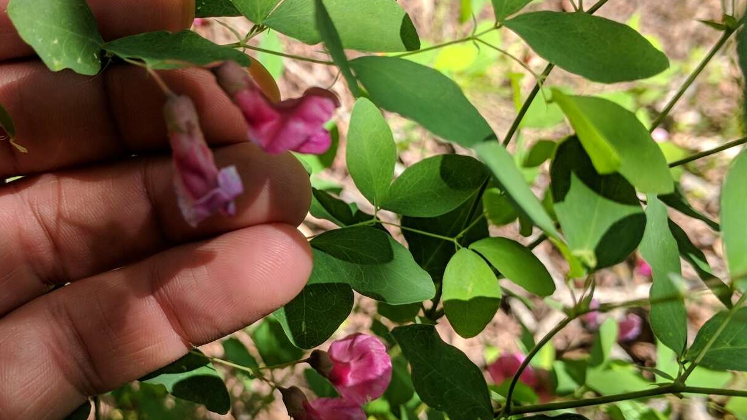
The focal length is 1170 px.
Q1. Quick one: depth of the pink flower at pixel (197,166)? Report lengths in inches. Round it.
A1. roughly 8 inches

